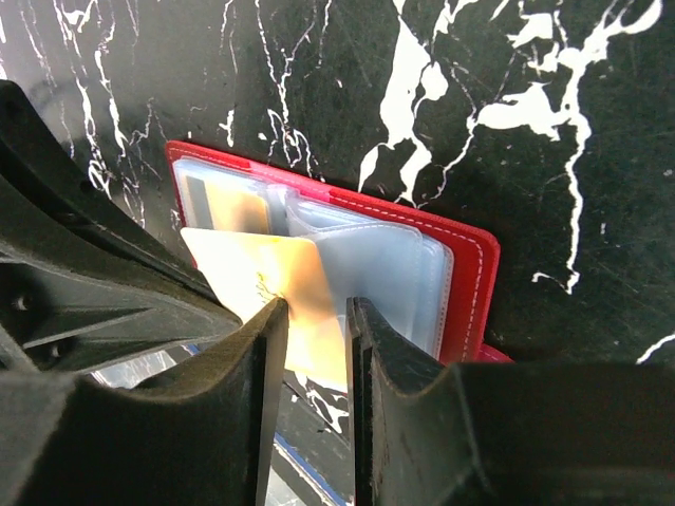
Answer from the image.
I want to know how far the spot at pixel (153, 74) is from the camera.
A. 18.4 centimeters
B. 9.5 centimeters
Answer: A. 18.4 centimeters
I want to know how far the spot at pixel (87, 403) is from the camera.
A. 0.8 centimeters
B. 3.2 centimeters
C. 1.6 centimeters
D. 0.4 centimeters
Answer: B. 3.2 centimeters
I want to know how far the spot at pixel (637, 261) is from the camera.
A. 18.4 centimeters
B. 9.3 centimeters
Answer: B. 9.3 centimeters
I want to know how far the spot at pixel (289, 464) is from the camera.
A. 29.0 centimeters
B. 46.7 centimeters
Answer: A. 29.0 centimeters
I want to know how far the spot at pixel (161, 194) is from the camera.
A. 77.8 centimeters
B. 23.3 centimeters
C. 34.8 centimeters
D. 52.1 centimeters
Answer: B. 23.3 centimeters
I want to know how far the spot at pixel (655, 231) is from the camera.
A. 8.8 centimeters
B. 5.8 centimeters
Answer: A. 8.8 centimeters
